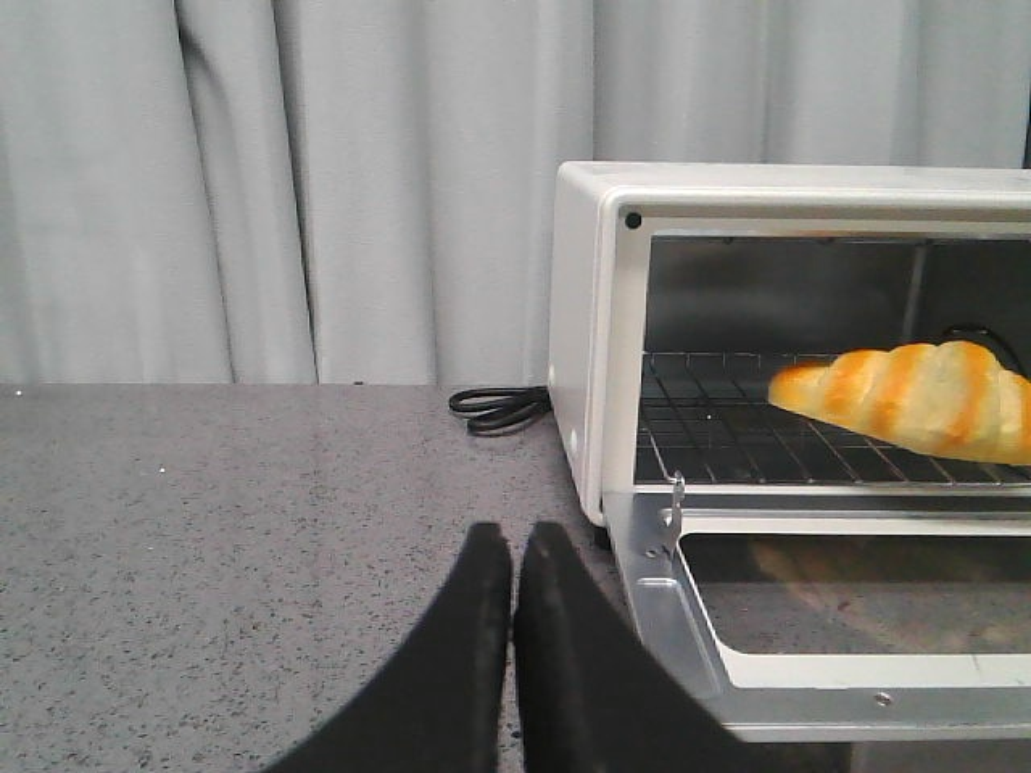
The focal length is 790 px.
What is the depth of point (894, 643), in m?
0.38
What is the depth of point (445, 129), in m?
0.67
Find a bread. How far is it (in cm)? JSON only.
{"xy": [946, 401], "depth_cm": 38.2}
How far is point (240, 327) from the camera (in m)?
0.69
